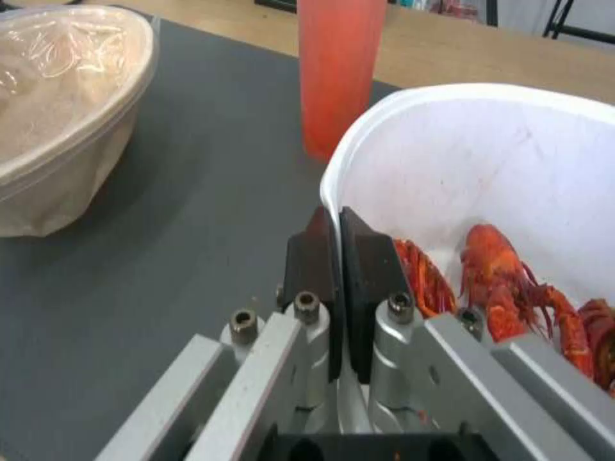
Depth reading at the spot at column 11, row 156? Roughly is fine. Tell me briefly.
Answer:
The range from the camera to the spot at column 11, row 156 is 9 inches.
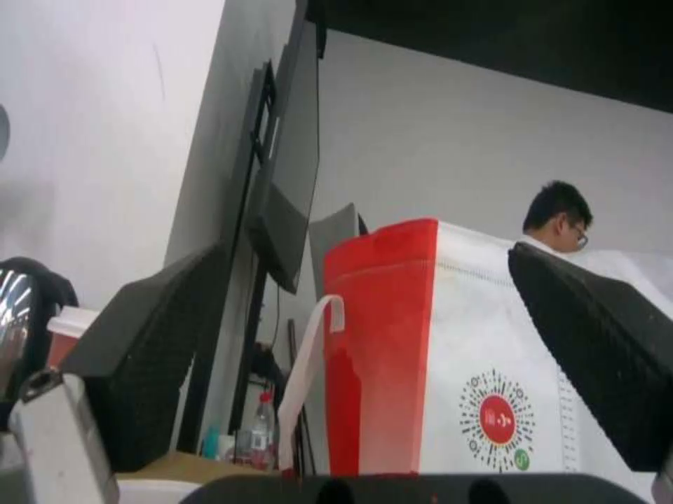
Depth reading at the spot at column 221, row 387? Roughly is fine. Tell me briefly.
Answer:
The range from the camera to the spot at column 221, row 387 is 44 inches.
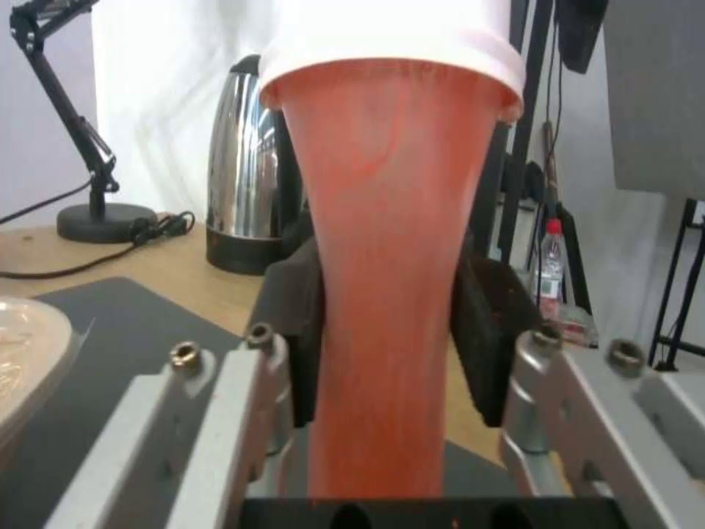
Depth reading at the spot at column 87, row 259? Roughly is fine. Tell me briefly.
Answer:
The range from the camera to the spot at column 87, row 259 is 20 inches.
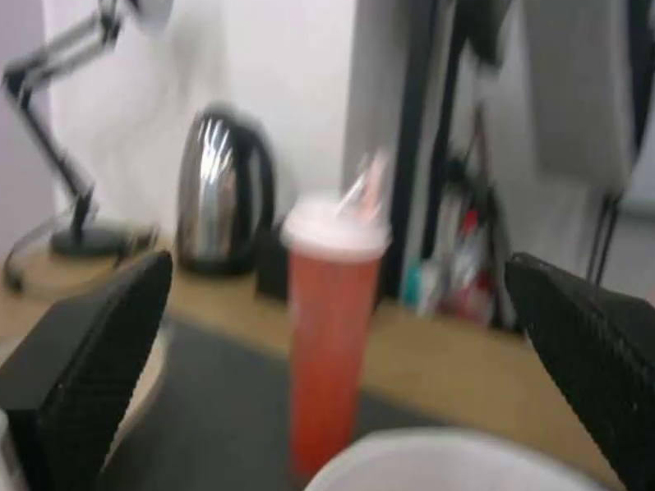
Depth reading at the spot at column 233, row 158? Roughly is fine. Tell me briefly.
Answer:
The range from the camera to the spot at column 233, row 158 is 28 inches.
